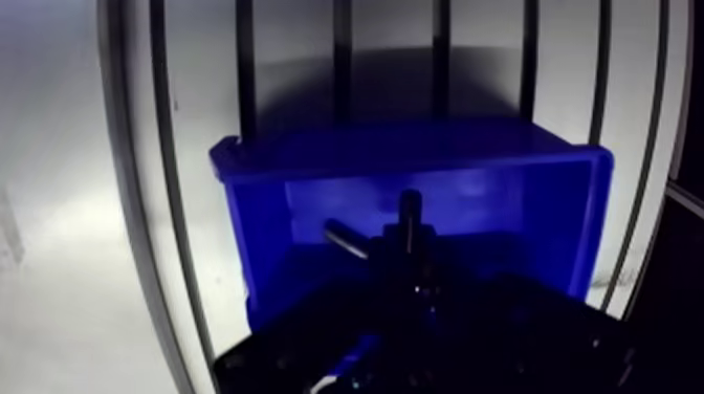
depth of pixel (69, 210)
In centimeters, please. Looks like 22.1cm.
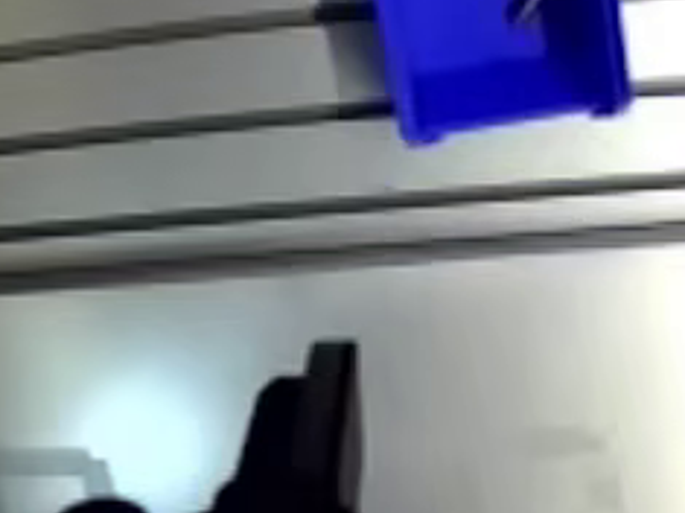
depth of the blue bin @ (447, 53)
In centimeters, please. Looks like 53.4cm.
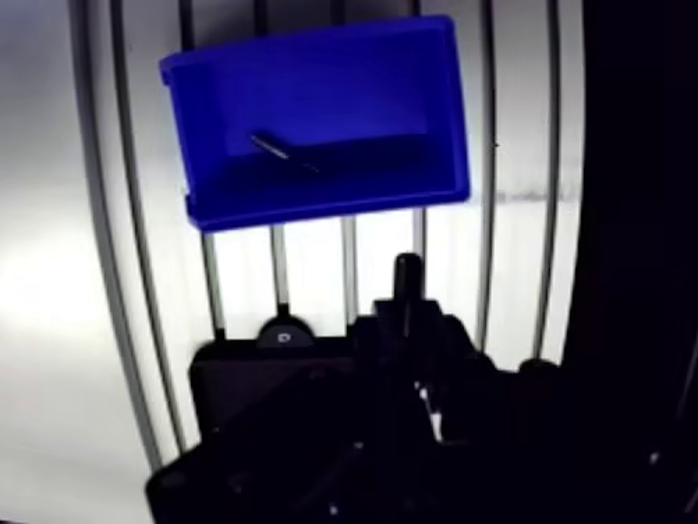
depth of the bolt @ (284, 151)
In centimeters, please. Looks like 34.1cm.
